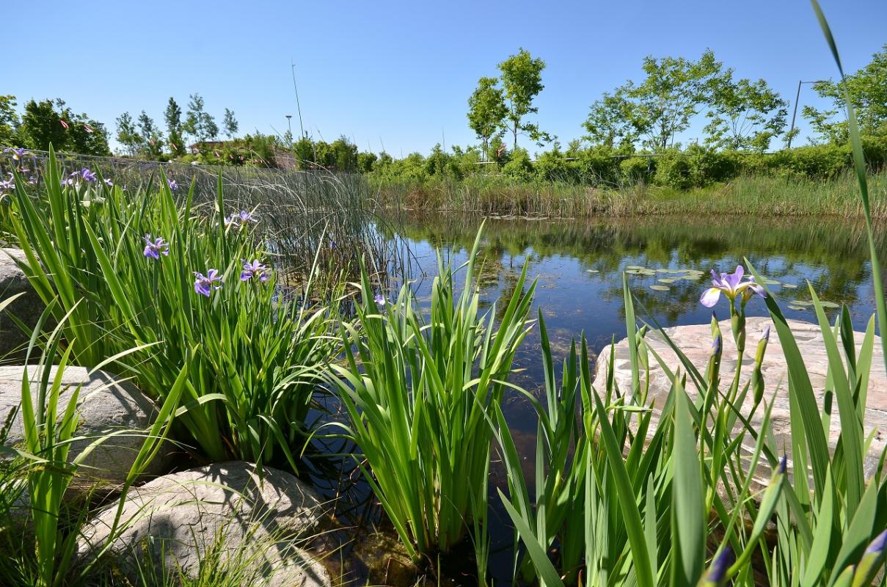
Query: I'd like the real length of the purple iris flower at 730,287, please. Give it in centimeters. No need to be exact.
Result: 8 cm
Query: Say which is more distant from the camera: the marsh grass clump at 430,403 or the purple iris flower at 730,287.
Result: the marsh grass clump
